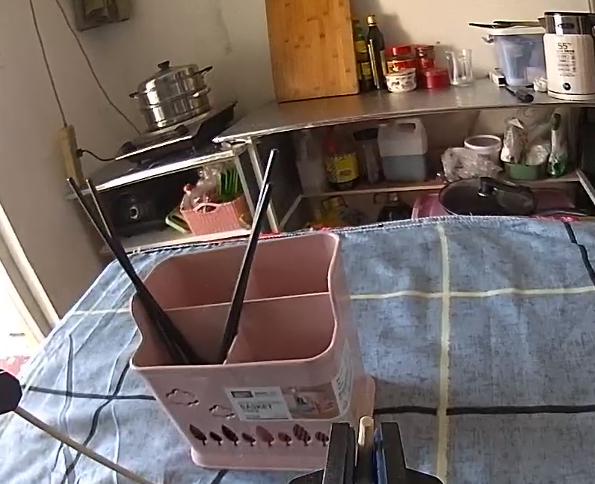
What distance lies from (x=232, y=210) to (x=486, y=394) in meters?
1.184

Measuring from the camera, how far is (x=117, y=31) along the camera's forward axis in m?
1.707

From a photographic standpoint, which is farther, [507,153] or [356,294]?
[507,153]

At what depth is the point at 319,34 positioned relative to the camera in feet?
4.898

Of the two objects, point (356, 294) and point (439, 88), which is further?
point (439, 88)

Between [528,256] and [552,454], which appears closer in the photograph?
[552,454]

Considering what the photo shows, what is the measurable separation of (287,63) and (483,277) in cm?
133.9

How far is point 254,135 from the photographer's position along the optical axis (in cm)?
130.9

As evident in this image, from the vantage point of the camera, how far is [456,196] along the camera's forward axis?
1.346m

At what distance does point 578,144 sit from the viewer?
53.02 inches

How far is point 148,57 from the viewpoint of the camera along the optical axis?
174.2 cm

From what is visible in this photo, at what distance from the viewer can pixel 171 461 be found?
0.344 meters

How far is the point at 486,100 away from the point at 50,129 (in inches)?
56.27

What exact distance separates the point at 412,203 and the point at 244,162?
25.34 inches

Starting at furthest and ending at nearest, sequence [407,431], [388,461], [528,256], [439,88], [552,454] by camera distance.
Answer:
[439,88] → [528,256] → [407,431] → [552,454] → [388,461]

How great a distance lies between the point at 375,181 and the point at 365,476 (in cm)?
156.0

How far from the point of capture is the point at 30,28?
133.3cm

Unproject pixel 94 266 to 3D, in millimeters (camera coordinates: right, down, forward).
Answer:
(-795, 69, 1678)

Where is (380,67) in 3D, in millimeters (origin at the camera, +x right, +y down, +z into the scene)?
(264, -610, 1496)

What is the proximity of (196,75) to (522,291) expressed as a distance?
1.365 m

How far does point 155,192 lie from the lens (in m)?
1.623

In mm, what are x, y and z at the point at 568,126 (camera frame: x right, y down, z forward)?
(893, -430, 1339)

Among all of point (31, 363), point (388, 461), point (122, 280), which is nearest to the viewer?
point (388, 461)
